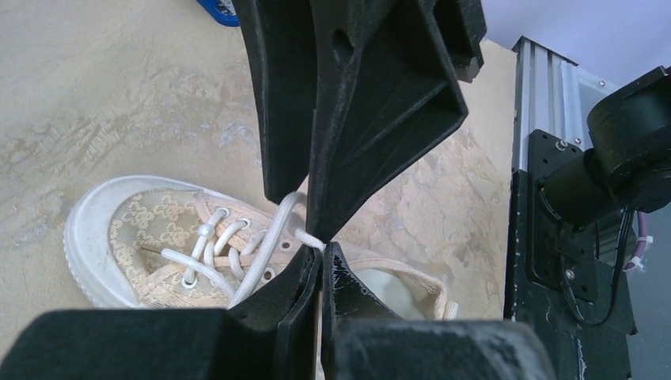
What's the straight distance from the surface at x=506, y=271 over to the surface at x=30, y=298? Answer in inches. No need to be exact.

Just about 14 inches.

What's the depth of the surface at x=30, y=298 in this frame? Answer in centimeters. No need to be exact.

Roughly 21 centimeters from the viewpoint.

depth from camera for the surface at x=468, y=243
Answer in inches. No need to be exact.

It's roughly 13 inches from the lens.

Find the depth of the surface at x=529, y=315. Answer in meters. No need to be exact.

Roughly 0.30 meters.

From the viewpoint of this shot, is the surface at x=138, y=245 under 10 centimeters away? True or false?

False.

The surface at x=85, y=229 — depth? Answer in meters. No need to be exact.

It's about 0.19 meters away.

